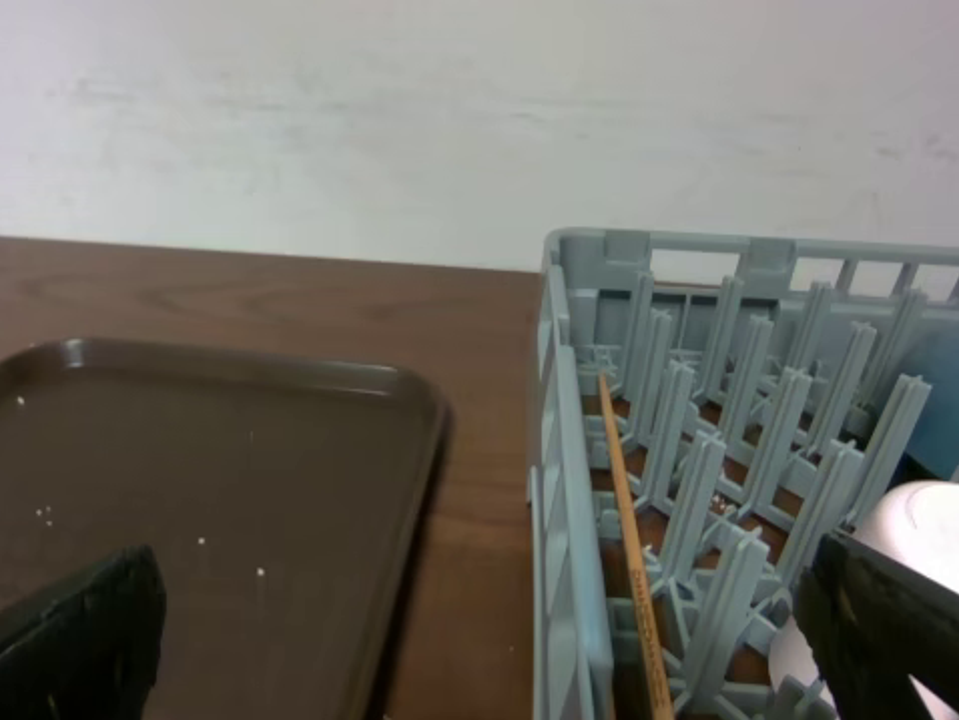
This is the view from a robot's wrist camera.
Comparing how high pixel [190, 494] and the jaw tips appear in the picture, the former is higher.
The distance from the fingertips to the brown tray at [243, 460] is 0.307 meters.
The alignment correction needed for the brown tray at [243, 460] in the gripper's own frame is 0.132 meters to the left and 0.136 meters down.
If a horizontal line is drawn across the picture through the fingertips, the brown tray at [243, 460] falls above it.
